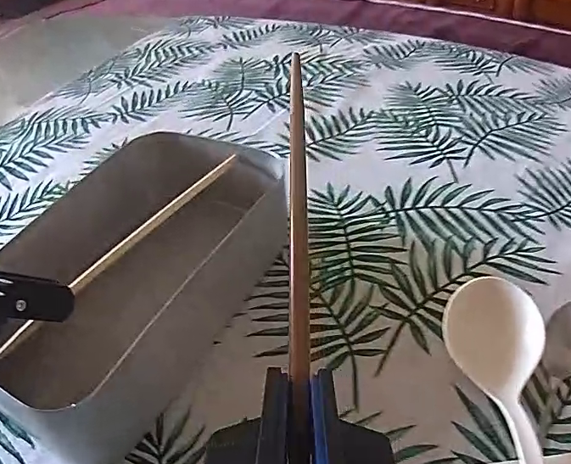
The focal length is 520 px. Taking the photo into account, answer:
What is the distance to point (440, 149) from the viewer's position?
0.41 m

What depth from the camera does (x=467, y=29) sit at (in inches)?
38.17

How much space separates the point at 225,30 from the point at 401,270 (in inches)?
20.31

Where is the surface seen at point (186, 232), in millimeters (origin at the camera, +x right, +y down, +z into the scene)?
(-67, 0, 348)

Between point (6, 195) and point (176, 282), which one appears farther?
point (6, 195)

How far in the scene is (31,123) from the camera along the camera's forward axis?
1.712 feet

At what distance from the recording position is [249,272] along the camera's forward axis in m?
0.29

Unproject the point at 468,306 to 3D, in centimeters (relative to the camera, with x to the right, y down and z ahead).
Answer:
(9.3, 3.8, 25.4)

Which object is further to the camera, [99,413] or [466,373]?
[466,373]

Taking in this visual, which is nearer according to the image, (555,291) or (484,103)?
(555,291)

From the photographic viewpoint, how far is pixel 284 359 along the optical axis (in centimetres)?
26.4

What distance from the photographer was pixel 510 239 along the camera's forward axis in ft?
1.06

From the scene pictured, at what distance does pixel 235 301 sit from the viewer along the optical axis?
286 mm

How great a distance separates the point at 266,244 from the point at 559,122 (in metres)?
0.33

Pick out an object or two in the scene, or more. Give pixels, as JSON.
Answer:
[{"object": "dark brown chopstick", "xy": [295, 212]}]

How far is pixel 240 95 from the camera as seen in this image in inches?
20.24

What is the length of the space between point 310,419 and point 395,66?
1.688ft

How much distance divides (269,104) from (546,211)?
27.3cm
